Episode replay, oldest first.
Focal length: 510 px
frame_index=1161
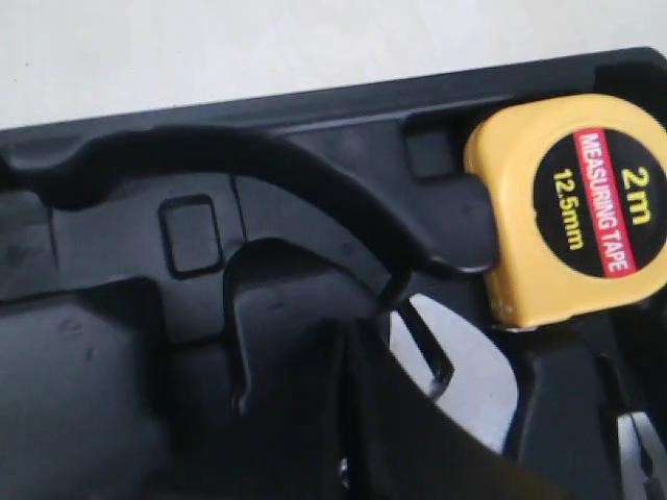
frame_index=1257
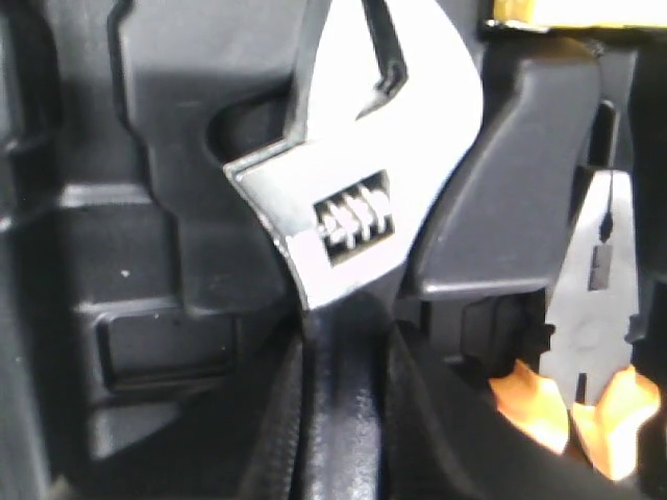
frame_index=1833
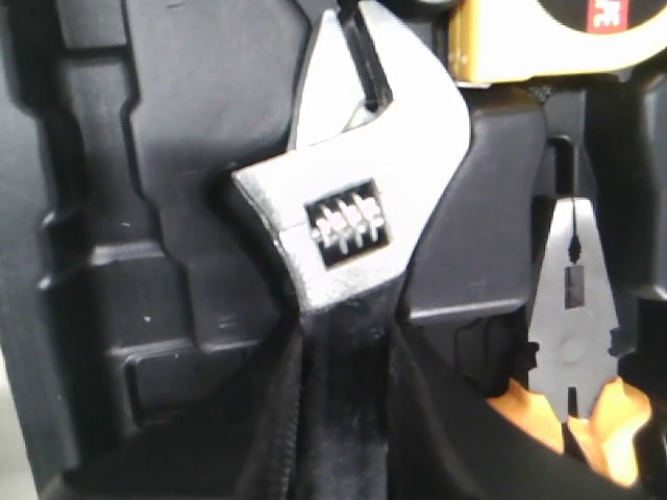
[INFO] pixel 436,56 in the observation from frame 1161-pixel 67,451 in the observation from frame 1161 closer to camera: Pixel 67,451 in the observation from frame 1161.
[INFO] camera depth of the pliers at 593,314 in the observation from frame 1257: 141 millimetres.
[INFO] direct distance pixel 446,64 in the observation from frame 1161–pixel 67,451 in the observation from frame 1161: 139 millimetres.
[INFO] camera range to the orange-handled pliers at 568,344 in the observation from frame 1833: 152 millimetres.
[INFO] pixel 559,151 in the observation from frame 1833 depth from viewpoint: 151 millimetres.
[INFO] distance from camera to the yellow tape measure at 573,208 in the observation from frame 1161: 125 millimetres.
